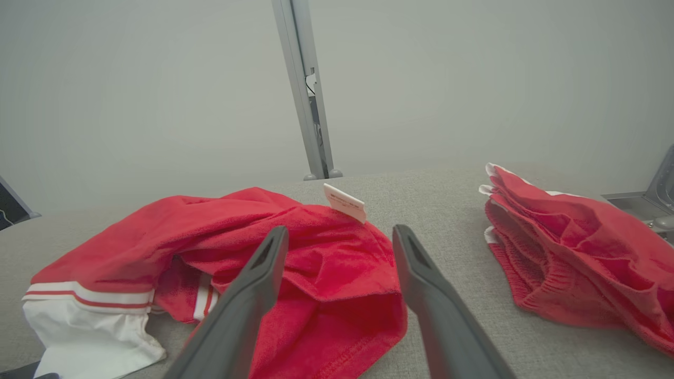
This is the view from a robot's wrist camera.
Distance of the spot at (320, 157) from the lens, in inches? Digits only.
28.6

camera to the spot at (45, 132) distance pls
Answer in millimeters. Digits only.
682

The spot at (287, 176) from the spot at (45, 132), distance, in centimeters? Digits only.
68.0

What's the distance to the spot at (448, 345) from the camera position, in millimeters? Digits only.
60

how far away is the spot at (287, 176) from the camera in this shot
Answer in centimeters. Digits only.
74.7

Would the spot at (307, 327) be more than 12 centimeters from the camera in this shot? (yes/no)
yes

